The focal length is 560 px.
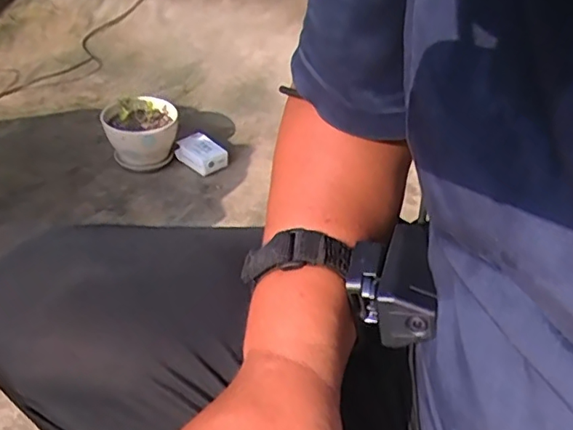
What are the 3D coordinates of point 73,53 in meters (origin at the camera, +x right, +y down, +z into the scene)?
(-0.576, -0.438, 1.516)

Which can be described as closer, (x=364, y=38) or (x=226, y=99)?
(x=364, y=38)

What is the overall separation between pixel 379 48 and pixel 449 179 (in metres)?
0.094

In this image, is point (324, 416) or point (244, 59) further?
point (244, 59)

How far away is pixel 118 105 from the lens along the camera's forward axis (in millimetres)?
1214

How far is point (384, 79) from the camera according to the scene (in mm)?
299

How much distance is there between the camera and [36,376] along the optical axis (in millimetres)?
333

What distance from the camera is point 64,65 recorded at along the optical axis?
1.496 m

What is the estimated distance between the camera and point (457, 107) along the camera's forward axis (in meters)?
0.213

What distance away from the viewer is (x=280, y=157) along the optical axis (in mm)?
364

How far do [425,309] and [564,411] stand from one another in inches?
3.02

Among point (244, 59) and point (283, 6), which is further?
point (283, 6)

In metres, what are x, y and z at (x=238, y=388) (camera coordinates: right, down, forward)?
(-0.022, 0.078, 0.253)

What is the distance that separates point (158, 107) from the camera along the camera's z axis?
4.099 feet

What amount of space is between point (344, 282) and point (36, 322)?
0.628ft

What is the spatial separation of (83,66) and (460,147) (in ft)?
4.780

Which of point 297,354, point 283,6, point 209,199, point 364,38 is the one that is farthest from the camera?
point 283,6

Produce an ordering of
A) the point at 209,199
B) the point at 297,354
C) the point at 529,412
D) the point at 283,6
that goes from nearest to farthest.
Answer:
1. the point at 529,412
2. the point at 297,354
3. the point at 209,199
4. the point at 283,6

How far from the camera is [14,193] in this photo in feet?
3.727

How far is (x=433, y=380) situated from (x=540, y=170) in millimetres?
125

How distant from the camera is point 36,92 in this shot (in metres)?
1.444

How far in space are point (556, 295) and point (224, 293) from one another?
0.205m

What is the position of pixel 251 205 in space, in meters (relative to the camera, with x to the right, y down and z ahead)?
(-0.075, -0.021, 1.185)
